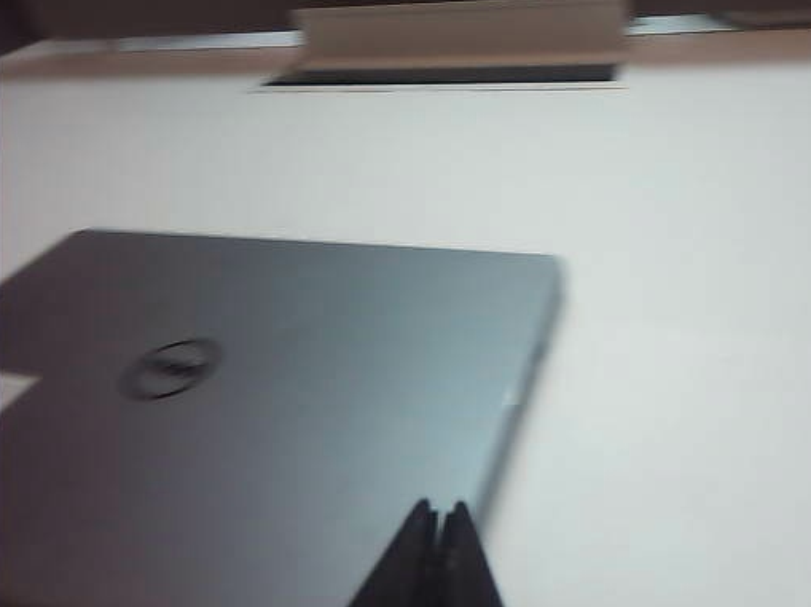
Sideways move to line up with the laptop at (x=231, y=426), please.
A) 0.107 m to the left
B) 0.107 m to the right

A)

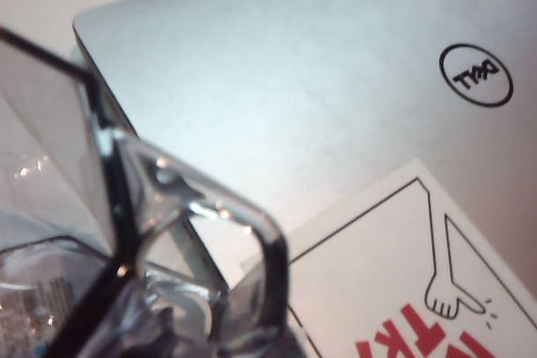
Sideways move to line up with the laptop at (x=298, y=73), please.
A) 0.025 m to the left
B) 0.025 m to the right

B)

